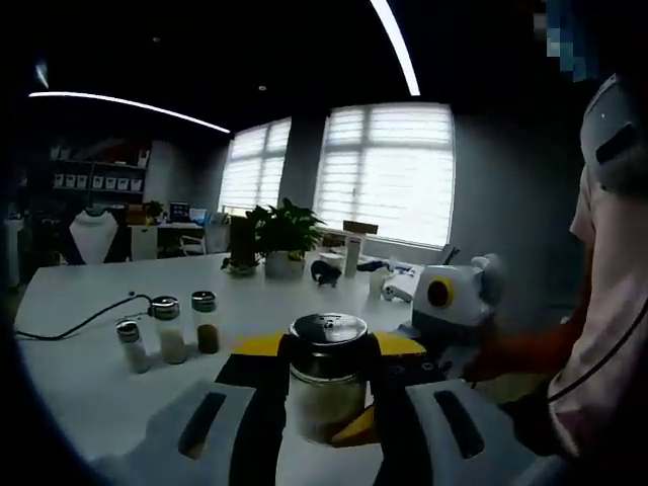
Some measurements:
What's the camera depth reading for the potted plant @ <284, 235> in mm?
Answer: 963 millimeters
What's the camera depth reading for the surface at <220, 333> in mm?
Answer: 423 millimeters
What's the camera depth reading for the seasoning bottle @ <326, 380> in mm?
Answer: 87 millimeters
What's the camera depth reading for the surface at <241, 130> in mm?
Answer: 3544 millimeters
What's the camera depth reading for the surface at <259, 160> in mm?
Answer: 3365 millimeters
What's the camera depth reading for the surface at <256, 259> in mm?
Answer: 1130 millimeters
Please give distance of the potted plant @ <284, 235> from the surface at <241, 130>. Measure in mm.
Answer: 3708 millimeters
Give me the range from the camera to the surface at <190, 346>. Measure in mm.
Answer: 338 millimeters
